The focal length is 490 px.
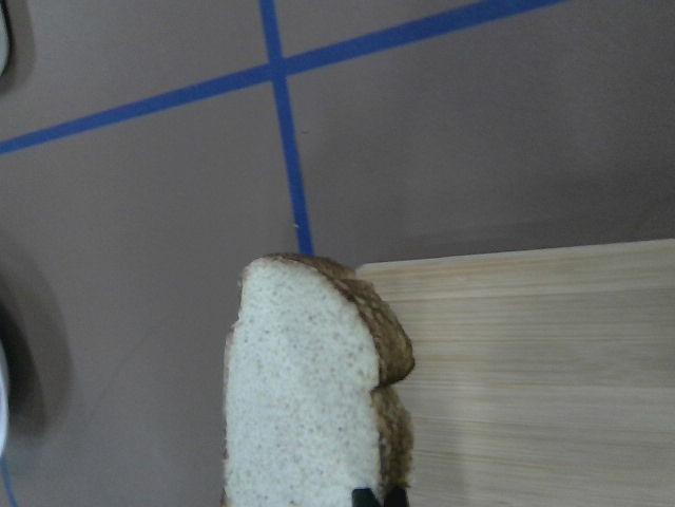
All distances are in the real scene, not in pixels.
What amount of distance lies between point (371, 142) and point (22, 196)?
31.3 cm

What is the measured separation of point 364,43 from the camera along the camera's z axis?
0.873 ft

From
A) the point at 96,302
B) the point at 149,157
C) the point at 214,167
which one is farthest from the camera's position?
the point at 96,302

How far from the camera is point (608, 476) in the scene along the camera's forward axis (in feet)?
0.77

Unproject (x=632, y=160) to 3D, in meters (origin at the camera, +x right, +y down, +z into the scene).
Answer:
(0.136, -0.042, 0.225)

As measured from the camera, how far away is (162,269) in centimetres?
35.7

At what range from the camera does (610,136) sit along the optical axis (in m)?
0.23

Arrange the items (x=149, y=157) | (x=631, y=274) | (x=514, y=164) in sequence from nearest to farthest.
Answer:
(x=631, y=274), (x=514, y=164), (x=149, y=157)

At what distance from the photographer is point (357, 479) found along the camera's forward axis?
14.5 cm

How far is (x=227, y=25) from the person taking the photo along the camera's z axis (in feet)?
0.98

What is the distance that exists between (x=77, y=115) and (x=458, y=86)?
281 millimetres

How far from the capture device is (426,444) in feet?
0.89

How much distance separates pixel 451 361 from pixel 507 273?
5.6 cm

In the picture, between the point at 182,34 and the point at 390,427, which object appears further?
the point at 182,34

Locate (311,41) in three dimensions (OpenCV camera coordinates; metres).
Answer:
(-0.015, -0.120, 0.278)

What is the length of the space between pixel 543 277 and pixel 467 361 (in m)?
0.06

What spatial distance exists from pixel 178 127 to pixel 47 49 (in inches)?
5.32

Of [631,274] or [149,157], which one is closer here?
[631,274]

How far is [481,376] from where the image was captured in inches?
9.86

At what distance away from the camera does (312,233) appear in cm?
30.0

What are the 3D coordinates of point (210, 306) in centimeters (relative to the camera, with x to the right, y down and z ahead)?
(-9.1, 3.9, 34.4)

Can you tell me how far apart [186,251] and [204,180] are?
2.13 inches

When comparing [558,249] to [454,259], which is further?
[454,259]
